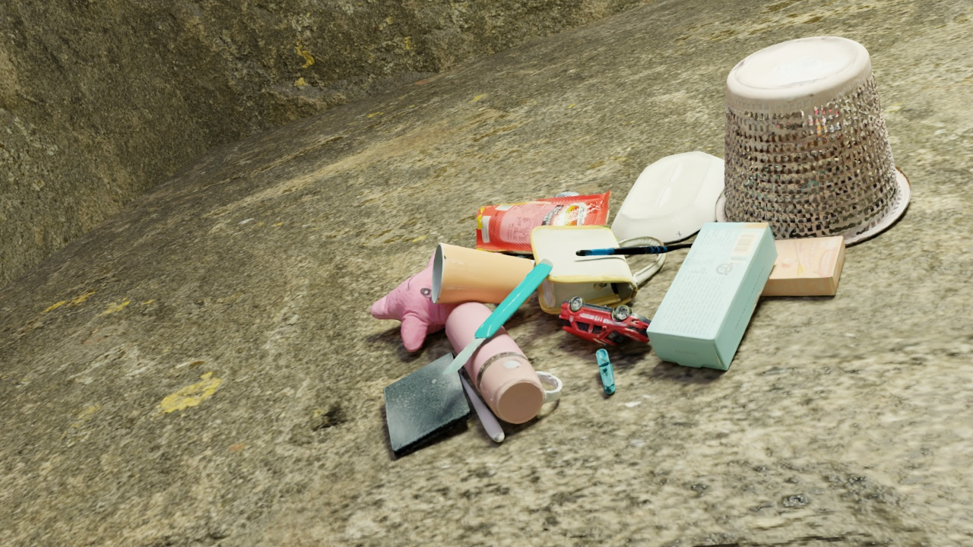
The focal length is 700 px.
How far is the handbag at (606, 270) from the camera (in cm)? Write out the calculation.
Edges: (533, 255), (665, 255)
Real span across the view ≈ 17.4 cm
Span in the image = 665 - 533 = 132 px
Distance from the camera = focal length × real span / span in the image = 700 × 17.4 / 132 = 92.3 cm
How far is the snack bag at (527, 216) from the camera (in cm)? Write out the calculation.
Edges: (475, 233), (608, 216)
Real span across the view ≈ 20.7 cm
Span in the image = √((608 - 475)² + (233 - 216)²) = 134 px
Distance from the camera = focal length × real span / span in the image = 700 × 20.7 / 134 = 108.1 cm
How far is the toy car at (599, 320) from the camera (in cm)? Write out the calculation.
Edges: (559, 316), (647, 331)
Real span across the view ≈ 10.2 cm
Span in the image = √((647 - 559)² + (331 - 316)²) = 89 px
Distance from the camera = focal length × real span / span in the image = 700 × 10.2 / 89 = 80.2 cm
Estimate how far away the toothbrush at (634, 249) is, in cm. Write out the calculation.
Edges: (576, 253), (690, 247)
Real span across the view ≈ 14.4 cm
Span in the image = √((690 - 576)² + (253 - 247)²) = 114 px
Distance from the camera = focal length × real span / span in the image = 700 × 14.4 / 114 = 88.4 cm
